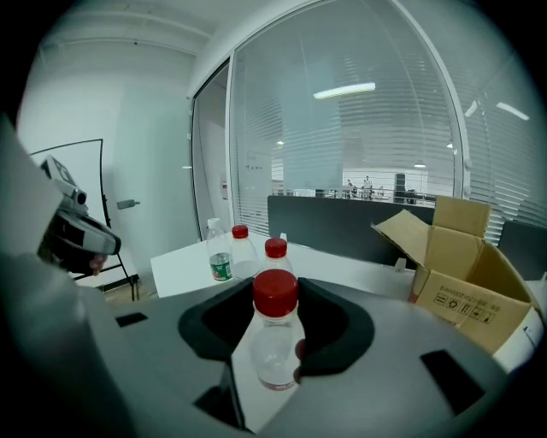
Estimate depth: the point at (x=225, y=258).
30.9 centimetres.
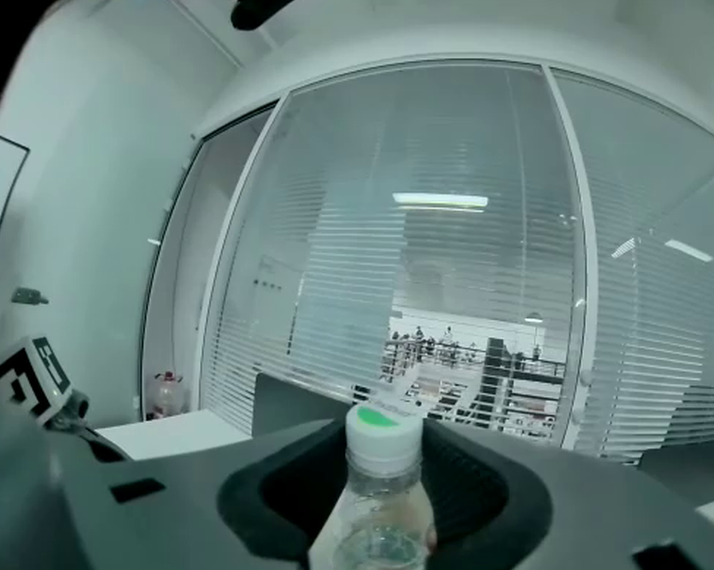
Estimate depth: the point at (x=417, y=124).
68.2 centimetres.
